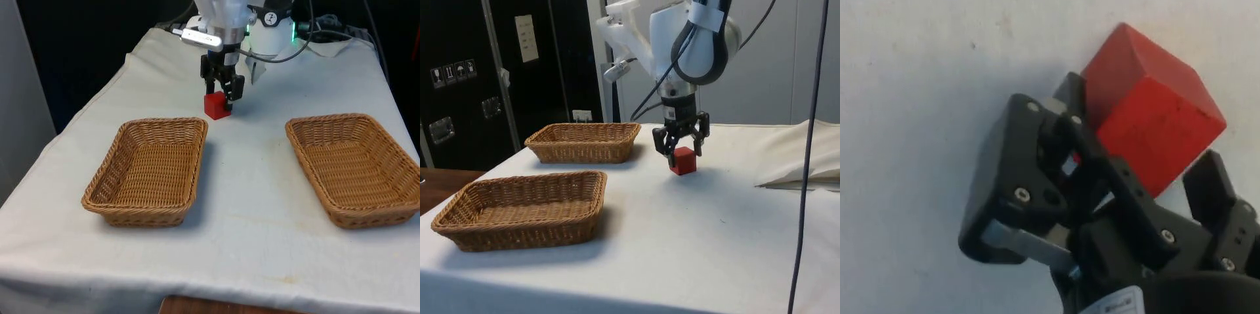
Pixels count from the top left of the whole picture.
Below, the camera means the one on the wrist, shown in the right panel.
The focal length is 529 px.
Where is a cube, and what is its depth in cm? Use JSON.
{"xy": [1152, 119], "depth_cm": 21.7}
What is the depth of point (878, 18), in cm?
22.6
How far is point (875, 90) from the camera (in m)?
0.248
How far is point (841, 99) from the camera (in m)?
0.248
